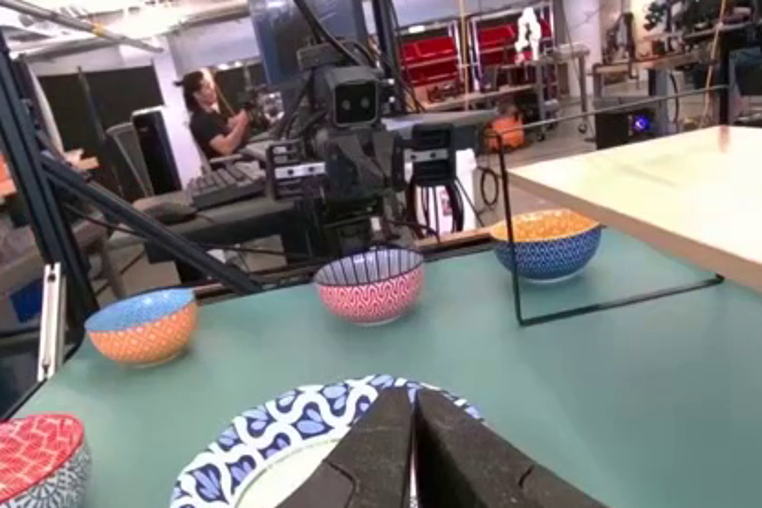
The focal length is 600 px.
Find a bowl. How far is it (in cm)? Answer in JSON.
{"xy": [383, 281], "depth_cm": 60.9}
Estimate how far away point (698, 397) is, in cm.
40.3
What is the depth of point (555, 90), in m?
3.677
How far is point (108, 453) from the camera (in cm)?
49.0
